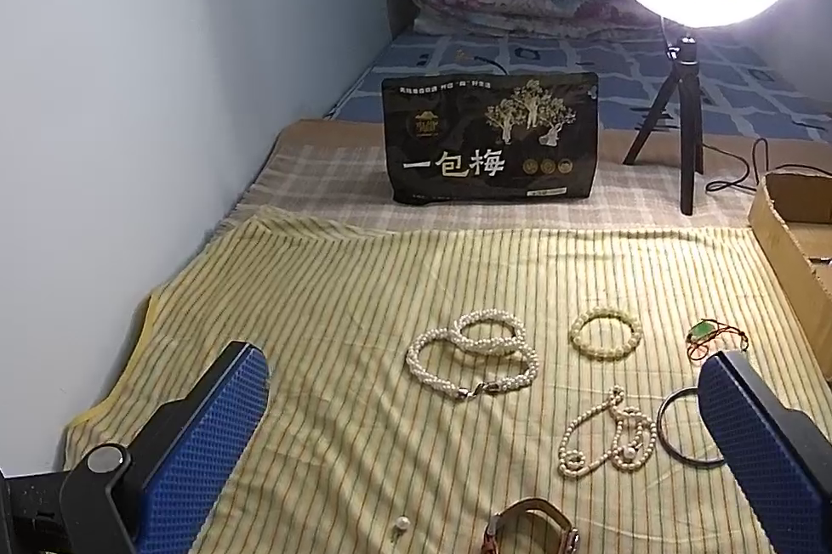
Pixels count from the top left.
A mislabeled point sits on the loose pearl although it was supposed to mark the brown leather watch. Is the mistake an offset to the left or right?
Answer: left
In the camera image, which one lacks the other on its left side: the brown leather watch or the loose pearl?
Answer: the loose pearl
